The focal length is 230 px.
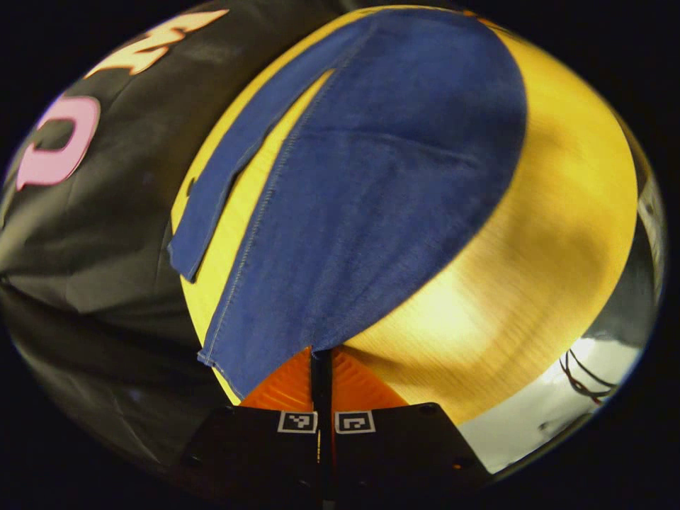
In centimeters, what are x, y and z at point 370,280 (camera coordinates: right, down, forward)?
(1.7, 1.6, 12.7)

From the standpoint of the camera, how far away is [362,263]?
5.17 inches

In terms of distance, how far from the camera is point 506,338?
0.261 feet

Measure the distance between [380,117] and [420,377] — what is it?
0.641ft

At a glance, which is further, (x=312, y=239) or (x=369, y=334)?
(x=312, y=239)

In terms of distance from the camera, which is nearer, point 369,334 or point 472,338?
point 472,338

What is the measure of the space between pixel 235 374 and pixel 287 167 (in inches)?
9.70

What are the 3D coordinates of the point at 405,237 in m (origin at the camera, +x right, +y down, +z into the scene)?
(0.035, -0.011, 0.117)

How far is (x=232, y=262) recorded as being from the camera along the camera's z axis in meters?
0.237

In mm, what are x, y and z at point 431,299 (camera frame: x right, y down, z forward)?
(47, 26, 107)

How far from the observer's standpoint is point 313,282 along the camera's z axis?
15.1 cm

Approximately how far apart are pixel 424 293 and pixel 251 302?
5.92 inches

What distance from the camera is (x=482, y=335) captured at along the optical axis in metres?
0.088

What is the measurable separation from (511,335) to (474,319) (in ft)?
0.075

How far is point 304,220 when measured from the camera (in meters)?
0.168

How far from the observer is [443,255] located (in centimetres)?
10.5

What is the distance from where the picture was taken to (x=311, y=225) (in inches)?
6.39

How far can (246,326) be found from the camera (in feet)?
0.629

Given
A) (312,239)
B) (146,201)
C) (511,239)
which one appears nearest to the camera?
(511,239)

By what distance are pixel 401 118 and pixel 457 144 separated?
5.0 centimetres

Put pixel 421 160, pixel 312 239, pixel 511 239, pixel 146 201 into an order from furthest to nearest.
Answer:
pixel 146 201, pixel 312 239, pixel 421 160, pixel 511 239

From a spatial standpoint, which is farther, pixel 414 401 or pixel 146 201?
pixel 146 201

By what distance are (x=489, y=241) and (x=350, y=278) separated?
0.082 meters
